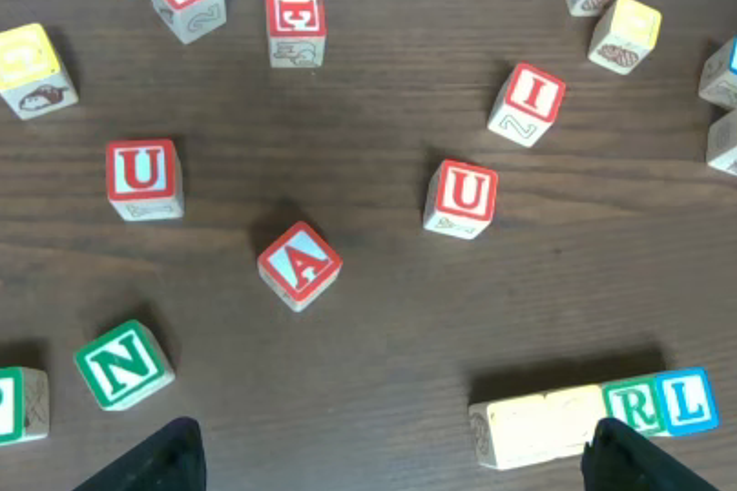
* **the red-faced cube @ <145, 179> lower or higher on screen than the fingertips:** higher
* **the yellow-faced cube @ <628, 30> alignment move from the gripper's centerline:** 14cm to the right, then 3cm up
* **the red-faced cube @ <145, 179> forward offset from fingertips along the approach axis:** 19cm
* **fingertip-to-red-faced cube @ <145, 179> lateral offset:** 12cm to the left
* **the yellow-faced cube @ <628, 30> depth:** 36cm
